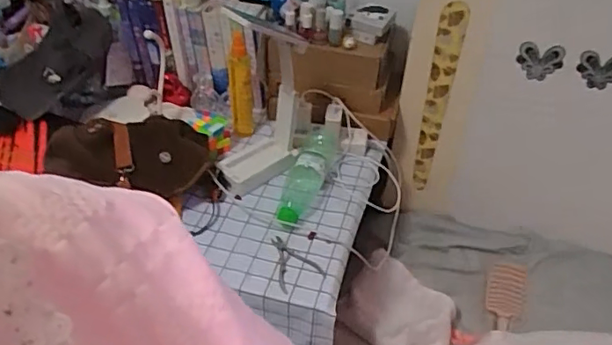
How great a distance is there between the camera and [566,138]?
113.6 centimetres

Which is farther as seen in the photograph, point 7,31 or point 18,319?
point 7,31

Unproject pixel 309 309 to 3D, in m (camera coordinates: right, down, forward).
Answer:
(0.006, 0.201, 0.825)

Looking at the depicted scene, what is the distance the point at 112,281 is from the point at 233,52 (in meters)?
0.88

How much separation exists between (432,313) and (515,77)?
0.47 meters

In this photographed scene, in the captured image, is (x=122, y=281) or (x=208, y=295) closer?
(x=122, y=281)

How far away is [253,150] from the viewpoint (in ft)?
3.39

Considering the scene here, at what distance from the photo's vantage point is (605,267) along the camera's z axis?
1.16 m

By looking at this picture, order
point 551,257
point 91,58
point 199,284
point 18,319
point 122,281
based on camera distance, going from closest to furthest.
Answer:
point 18,319, point 122,281, point 199,284, point 91,58, point 551,257

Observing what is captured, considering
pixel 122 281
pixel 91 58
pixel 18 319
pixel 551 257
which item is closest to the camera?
pixel 18 319

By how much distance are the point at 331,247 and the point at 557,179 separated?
60.9 centimetres

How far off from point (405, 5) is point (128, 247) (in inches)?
38.25

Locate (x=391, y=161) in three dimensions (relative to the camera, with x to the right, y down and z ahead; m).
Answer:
(0.165, -0.021, 1.077)

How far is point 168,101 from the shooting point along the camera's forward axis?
1.15 meters

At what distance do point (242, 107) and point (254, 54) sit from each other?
0.11 meters

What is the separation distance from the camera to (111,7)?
1.16 meters

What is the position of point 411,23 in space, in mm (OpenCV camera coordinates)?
(198, -279, 1047)

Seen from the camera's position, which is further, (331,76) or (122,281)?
(331,76)

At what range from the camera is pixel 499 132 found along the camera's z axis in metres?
1.19

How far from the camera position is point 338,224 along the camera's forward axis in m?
0.94

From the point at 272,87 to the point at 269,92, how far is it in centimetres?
1.5

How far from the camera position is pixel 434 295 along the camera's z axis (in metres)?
1.09

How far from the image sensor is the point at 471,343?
1054 millimetres
